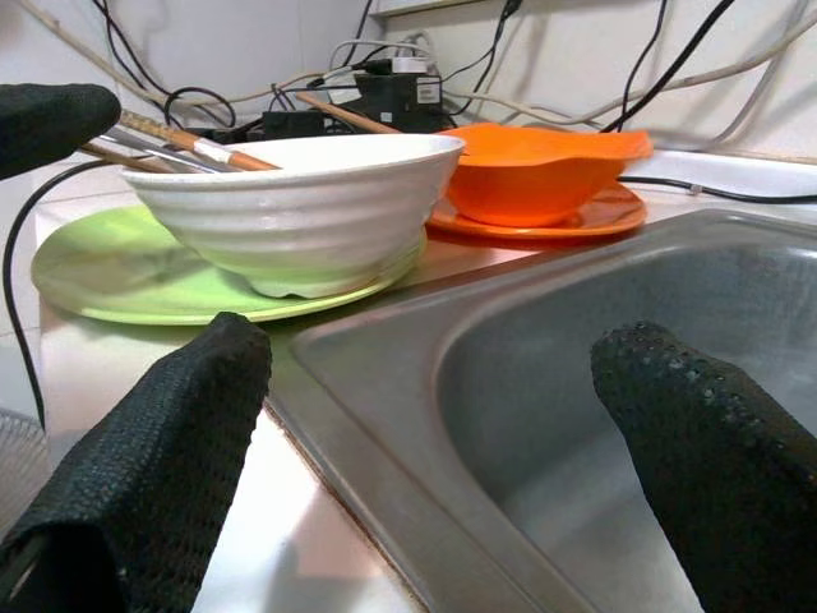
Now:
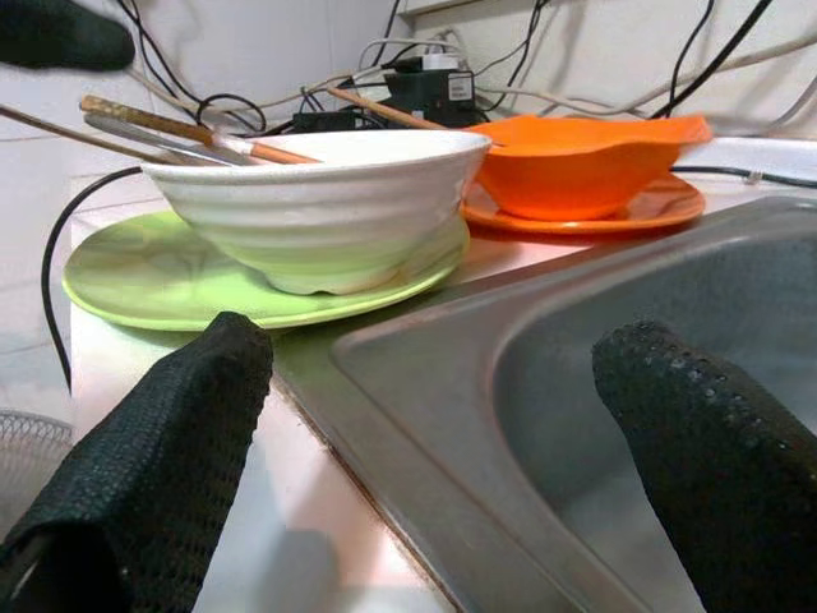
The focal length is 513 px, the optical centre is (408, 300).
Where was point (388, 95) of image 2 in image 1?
[358, 95]
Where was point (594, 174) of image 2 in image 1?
[543, 185]
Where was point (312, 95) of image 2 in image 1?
[283, 92]
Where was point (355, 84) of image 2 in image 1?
[325, 85]
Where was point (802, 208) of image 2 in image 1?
[732, 221]
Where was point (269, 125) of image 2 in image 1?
[239, 121]
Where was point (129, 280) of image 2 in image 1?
[99, 275]
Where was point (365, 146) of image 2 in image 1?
[331, 151]
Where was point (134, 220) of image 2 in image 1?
[102, 213]
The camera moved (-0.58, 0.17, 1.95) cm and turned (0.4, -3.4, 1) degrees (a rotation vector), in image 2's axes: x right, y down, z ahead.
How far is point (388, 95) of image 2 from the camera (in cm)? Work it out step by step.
In image 1: (358, 95)
Lens distortion: small
With the camera's turn undone = (358, 95) rotated by (-0.4, 3.4, -1) degrees = (385, 101)
Parallax in y = 101 - 95 = 6 px, too small to triangulate
Depth by eye ≈ 73.4 cm
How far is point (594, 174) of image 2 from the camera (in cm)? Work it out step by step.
In image 1: (543, 185)
Lens distortion: small
With the camera's turn undone = (543, 185) rotated by (-0.4, 3.4, -1) degrees = (574, 184)
Parallax in x = 574 - 594 = -20 px
Pixels from centre = 574 - 408 = 166 px
Depth = (focal length × move right - pixels from centre × move ahead) / parallax = (513 × (-0.58) - 166 × 1.95) / (-20) = (-297.54 - 323.7) / (-20) = -621.24 / (-20) = 31.1 cm
